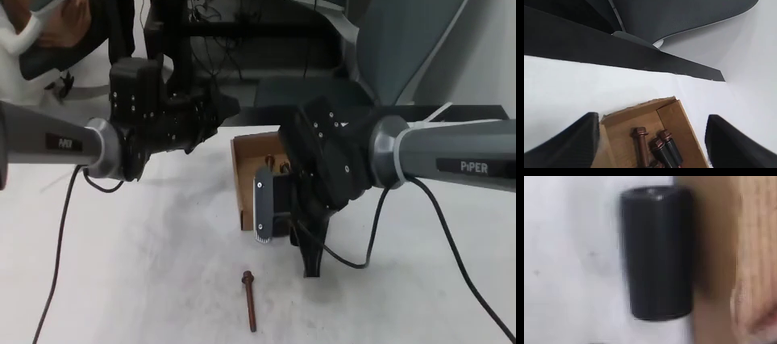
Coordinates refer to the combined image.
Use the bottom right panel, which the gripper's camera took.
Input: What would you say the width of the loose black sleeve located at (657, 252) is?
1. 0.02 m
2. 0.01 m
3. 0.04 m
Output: 1
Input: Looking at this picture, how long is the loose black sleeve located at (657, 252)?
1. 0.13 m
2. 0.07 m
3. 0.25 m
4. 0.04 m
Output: 4
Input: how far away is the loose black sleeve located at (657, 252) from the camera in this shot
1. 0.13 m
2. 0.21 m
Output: 1
